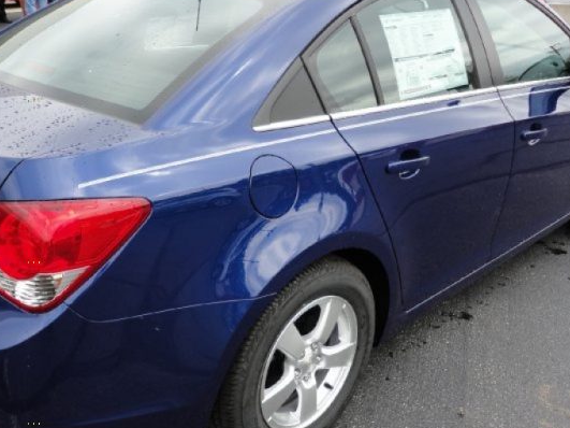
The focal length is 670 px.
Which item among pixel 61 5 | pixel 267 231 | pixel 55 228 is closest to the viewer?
pixel 55 228

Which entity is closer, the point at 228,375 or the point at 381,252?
the point at 228,375

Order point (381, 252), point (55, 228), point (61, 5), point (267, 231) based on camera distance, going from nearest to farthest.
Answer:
point (55, 228) → point (267, 231) → point (381, 252) → point (61, 5)

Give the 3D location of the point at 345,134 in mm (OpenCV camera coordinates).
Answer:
(191, -253, 2159)

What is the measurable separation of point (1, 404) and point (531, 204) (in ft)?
8.15

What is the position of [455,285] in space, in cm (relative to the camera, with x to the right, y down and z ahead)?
(71, 30, 285)

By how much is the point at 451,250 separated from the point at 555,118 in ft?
3.06

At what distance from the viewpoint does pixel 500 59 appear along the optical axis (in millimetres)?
2927

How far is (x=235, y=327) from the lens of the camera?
184 cm

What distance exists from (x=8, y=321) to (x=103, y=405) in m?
0.34

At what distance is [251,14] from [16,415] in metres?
1.42

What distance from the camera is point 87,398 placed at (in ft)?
5.58

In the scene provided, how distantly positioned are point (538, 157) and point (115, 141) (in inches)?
81.9

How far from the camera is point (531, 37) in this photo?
3.21m

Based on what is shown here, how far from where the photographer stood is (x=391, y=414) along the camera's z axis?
2.55m

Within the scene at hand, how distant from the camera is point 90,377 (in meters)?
1.68

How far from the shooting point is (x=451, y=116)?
8.41 ft

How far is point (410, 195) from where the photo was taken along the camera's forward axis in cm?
237

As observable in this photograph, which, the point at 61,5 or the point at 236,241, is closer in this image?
the point at 236,241

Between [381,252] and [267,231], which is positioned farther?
[381,252]

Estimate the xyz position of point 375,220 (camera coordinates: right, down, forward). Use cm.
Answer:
(29, 2, 221)

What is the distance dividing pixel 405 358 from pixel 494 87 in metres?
1.20

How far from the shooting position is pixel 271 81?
80.1 inches
